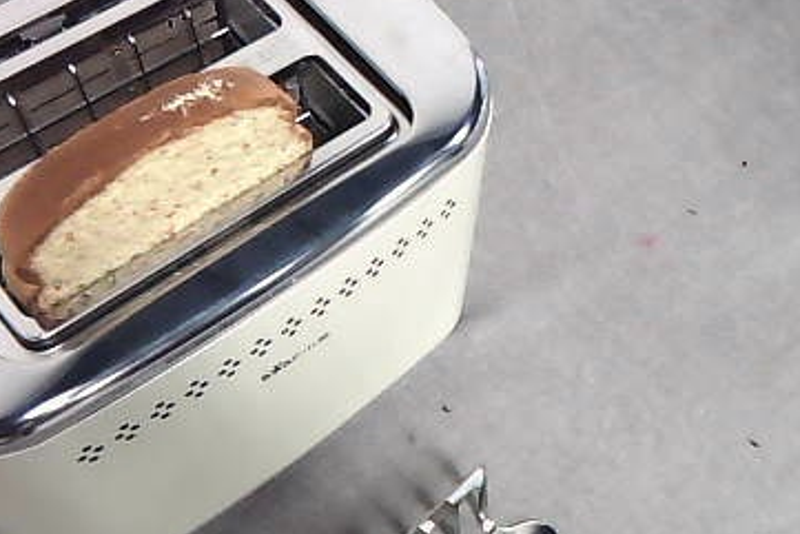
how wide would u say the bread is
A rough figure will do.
about 0.05 m
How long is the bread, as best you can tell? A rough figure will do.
about 0.10 m
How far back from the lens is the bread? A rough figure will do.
about 0.30 m
